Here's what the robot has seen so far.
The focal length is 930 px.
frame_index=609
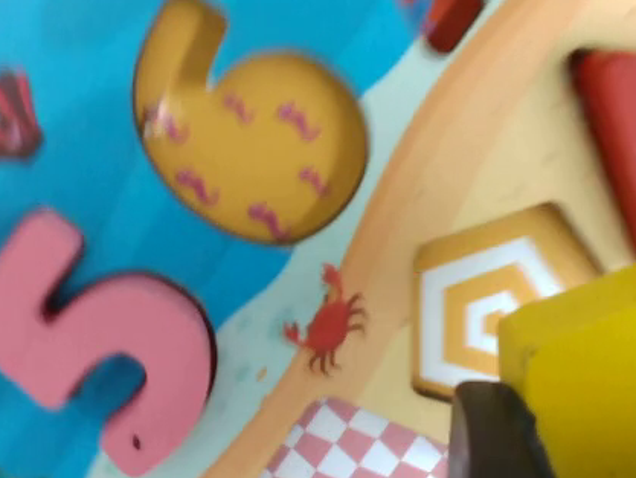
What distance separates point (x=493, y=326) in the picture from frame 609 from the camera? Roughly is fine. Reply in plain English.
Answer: Estimated at 16 cm.
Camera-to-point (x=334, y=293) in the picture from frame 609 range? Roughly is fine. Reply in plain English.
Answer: Looks like 15 cm.
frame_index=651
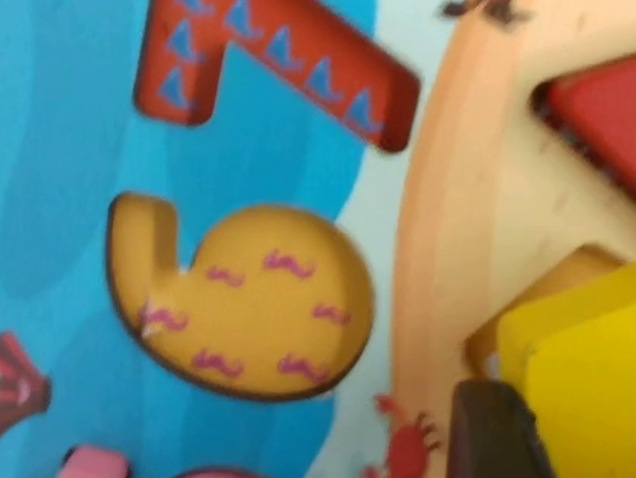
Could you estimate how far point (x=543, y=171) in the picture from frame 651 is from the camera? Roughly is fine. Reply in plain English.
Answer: Maybe 14 cm.
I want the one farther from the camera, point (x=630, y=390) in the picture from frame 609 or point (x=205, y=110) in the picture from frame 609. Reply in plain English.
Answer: It would be point (x=205, y=110) in the picture from frame 609.
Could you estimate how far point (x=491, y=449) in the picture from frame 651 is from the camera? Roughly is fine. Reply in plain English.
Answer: Point (x=491, y=449) in the picture from frame 651 sits about 9 cm away.
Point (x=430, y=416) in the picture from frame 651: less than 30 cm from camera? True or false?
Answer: true
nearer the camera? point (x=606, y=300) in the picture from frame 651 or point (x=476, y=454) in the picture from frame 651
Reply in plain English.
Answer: point (x=476, y=454) in the picture from frame 651
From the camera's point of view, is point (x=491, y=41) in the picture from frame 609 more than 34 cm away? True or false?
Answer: false
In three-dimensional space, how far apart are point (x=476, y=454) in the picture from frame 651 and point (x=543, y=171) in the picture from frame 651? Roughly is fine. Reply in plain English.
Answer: About 6 cm, straight-line.
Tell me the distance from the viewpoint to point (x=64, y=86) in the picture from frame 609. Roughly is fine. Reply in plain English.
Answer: I'd estimate 14 cm.
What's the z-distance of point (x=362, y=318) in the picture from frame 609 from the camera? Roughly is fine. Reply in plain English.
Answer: I'd estimate 16 cm.
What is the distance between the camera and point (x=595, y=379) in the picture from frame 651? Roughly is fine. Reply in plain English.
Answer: The depth is 11 cm.
